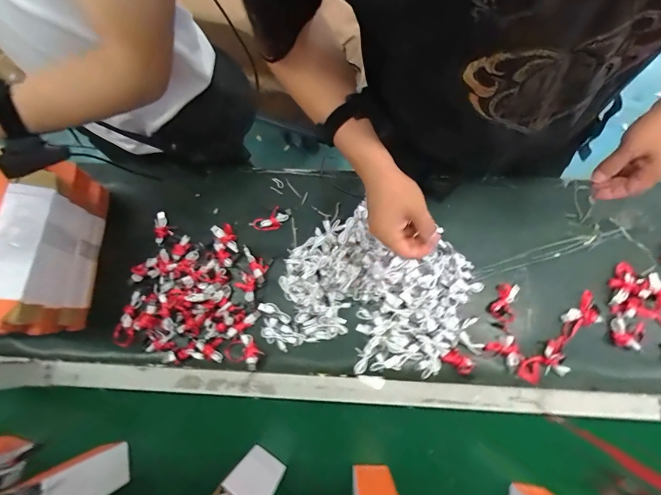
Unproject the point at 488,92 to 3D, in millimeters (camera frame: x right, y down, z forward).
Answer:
(143, -141, 303)

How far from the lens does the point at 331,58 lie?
0.44 m

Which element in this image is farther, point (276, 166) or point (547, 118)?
point (276, 166)

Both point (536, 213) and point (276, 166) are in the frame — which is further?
point (276, 166)

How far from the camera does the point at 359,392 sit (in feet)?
1.95

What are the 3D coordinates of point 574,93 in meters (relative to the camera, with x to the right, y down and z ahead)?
(0.228, -0.144, 0.312)

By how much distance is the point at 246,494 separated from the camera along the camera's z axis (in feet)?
1.41

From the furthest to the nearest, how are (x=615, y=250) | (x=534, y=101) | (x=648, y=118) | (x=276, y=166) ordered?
1. (x=276, y=166)
2. (x=615, y=250)
3. (x=648, y=118)
4. (x=534, y=101)

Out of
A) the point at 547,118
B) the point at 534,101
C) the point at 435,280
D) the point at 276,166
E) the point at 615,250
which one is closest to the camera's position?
the point at 534,101

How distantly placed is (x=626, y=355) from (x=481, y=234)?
339 mm

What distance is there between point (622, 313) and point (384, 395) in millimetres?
460

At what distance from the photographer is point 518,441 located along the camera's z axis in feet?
2.14

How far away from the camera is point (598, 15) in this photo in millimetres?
228

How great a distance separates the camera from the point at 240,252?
2.164 ft

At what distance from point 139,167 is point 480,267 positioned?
70.1 centimetres

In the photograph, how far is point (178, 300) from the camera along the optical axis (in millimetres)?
618

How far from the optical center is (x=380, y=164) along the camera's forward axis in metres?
0.43

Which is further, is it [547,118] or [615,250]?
[615,250]

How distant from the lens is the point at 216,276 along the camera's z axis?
63.7 cm

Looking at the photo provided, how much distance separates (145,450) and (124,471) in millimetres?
86

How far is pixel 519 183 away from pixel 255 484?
70.8 centimetres

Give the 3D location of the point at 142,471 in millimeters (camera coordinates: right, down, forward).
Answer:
(-346, 412, 617)

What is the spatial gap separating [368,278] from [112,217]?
55.0cm
